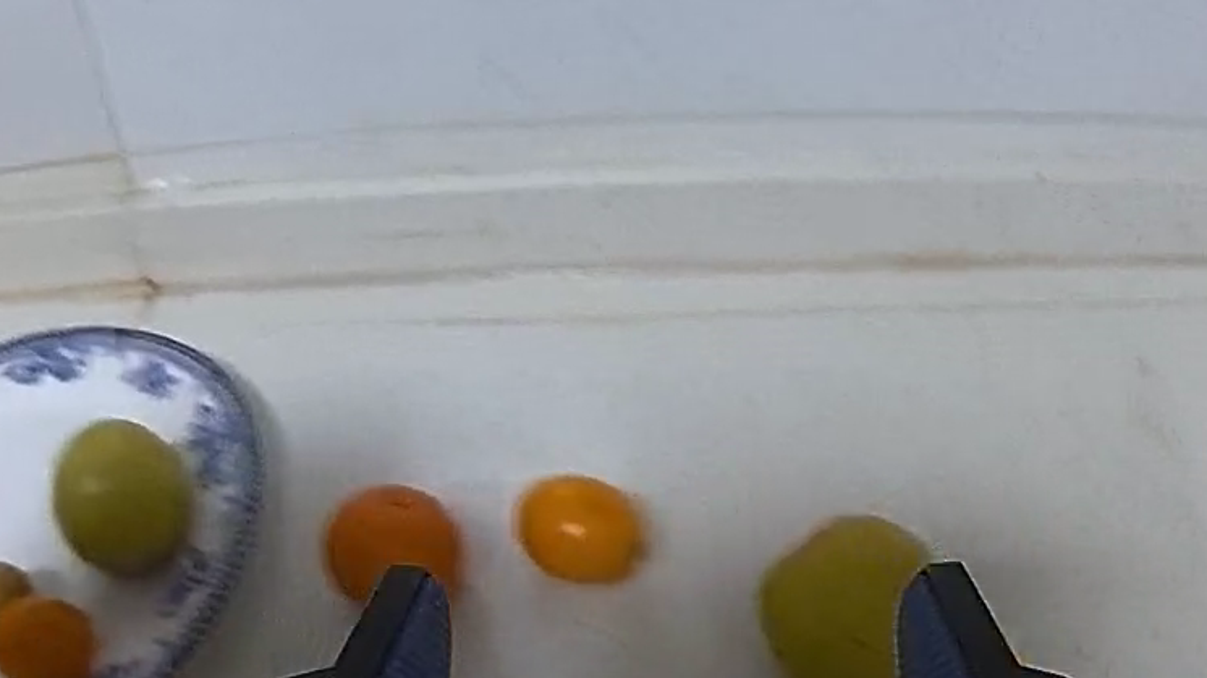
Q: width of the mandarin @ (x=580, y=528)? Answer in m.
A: 0.037 metres
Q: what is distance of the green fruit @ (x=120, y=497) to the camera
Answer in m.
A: 0.262 metres
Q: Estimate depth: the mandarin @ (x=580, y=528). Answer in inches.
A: 10.5 inches
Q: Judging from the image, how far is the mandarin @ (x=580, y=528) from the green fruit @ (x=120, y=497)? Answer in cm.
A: 13.9 centimetres
